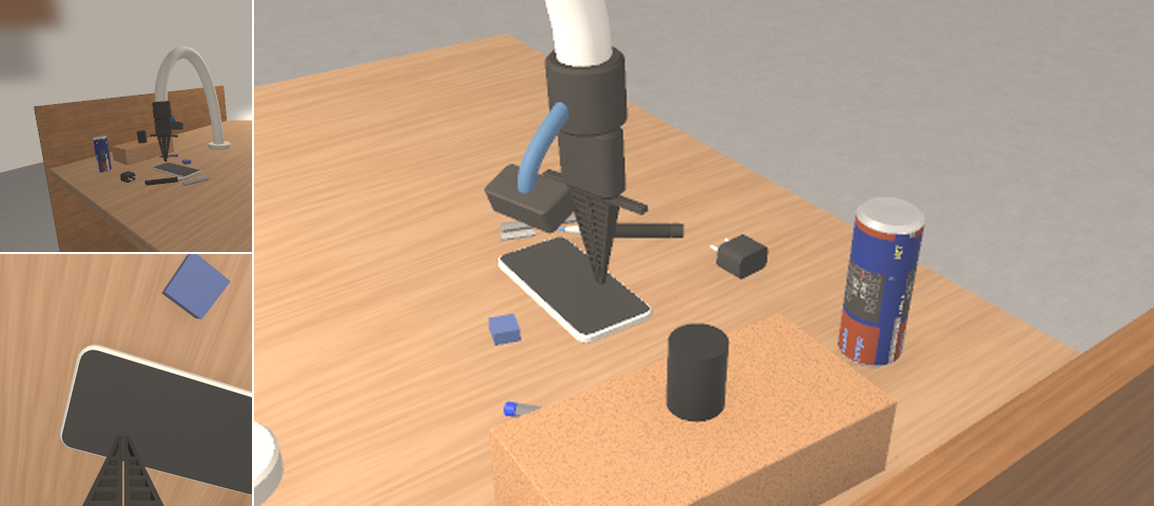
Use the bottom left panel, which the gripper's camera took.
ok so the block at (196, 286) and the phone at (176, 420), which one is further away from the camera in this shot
phone
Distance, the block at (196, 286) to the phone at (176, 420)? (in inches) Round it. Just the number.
3
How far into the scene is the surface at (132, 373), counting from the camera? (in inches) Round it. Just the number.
5
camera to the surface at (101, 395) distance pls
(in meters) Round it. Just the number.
0.13
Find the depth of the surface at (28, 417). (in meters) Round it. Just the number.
0.14
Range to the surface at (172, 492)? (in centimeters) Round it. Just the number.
17
